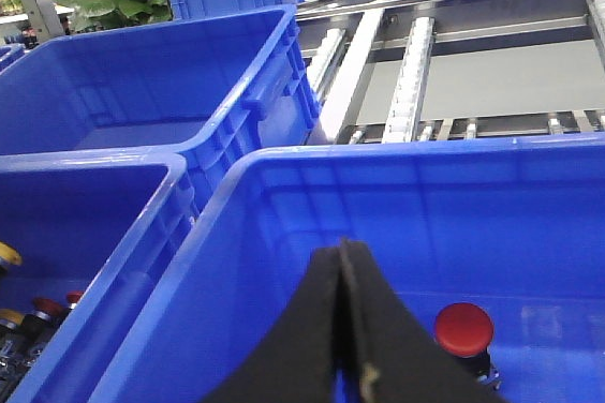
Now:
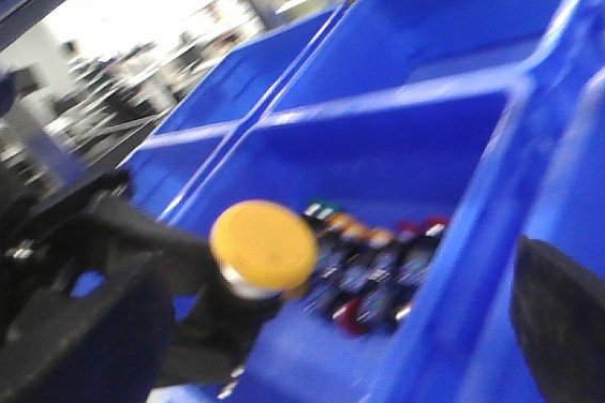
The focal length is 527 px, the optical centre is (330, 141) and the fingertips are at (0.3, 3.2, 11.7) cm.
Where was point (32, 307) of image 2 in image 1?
out of view
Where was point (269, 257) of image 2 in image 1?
out of view
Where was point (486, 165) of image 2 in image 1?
[129, 238]
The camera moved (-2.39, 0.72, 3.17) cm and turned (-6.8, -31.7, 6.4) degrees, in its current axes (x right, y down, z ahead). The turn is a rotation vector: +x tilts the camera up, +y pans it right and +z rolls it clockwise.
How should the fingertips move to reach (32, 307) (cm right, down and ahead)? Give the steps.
In image 1: out of view, so can't triangulate
Depth ≈ 19.1 cm
Right of the camera ≈ -10.7 cm
Down from the camera ≈ 5.9 cm
From the fingertips = (right, down, depth) - fingertips = (-10.7, 5.9, 19.1) - (0.3, 3.2, 11.7) = (-11.0, 2.7, 7.4) cm
Between the fingers? no
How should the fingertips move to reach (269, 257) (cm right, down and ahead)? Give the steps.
In image 1: out of view, so can't triangulate
Depth ≈ 18.6 cm
Right of the camera = (x - centre x) × depth / focal length = (269 - 330) × 18.6 / 527 = -2.2 cm
Down from the camera = (y - centre y) × depth / focal length = (257 - 141) × 18.6 / 527 = 4.1 cm
From the fingertips = (right, down, depth) - fingertips = (-2.2, 4.1, 18.6) - (0.3, 3.2, 11.7) = (-2.5, 0.9, 6.9) cm
Between the fingers? no
